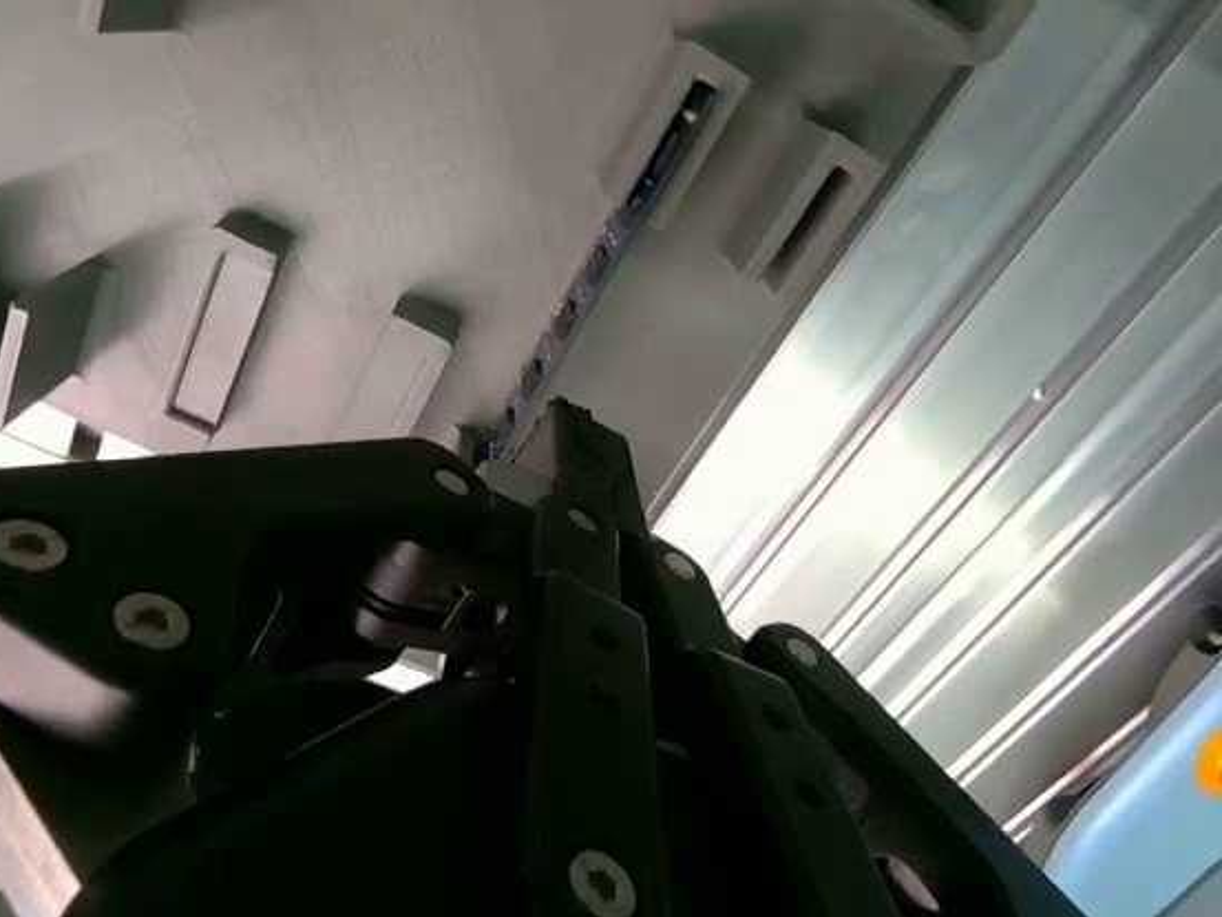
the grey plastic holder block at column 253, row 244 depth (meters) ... 0.210
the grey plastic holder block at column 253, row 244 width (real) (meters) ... 0.016
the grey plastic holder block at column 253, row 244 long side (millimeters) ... 58
